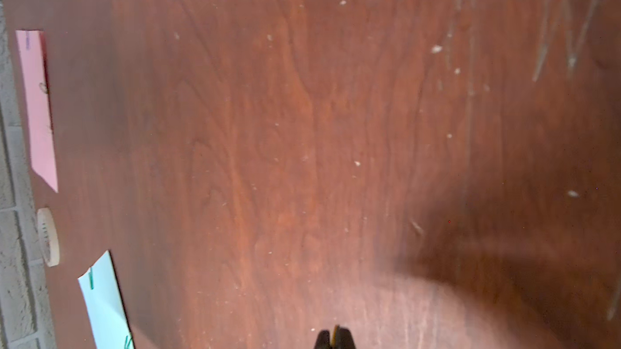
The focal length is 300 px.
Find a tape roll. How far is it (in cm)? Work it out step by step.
Location: (48, 241)
Endpoints: (42, 208), (53, 266)
Size in pixels = sqrt((53 - 42)^2 + (266 - 208)^2) = 59 px
Actual size ≈ 9.0 cm
Depth = focal length * actual size / size in pixels = 300 * 9.0 / 59 = 45.8 cm
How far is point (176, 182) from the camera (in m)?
0.211
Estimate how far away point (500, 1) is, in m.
0.084
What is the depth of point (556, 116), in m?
0.079
